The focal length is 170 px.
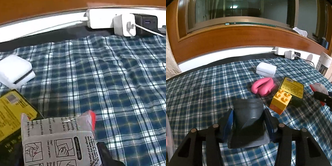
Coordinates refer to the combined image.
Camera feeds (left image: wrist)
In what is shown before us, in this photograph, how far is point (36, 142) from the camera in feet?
0.318

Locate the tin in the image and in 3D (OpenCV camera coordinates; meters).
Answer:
(3, 124), at (-0.076, 0.039, 0.149)

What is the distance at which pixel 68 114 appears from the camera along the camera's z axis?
0.641 ft

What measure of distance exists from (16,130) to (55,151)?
0.065 metres

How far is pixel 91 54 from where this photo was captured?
302 millimetres

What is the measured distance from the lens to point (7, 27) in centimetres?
36.9

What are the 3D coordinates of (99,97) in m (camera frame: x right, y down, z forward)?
(0.020, 0.018, 0.214)

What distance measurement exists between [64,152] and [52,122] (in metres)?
0.024

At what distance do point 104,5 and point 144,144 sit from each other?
316 millimetres

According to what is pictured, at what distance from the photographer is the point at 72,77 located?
0.830 ft

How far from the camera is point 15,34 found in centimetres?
38.1

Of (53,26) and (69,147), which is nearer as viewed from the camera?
(69,147)

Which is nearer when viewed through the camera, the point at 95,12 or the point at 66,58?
the point at 66,58

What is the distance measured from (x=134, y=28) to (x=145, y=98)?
16.5cm

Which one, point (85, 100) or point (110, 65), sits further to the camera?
point (110, 65)

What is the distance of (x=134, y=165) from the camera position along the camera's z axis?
0.454 ft

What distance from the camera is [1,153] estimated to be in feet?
0.444

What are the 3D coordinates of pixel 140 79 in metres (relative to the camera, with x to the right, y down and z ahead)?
(0.081, -0.006, 0.236)
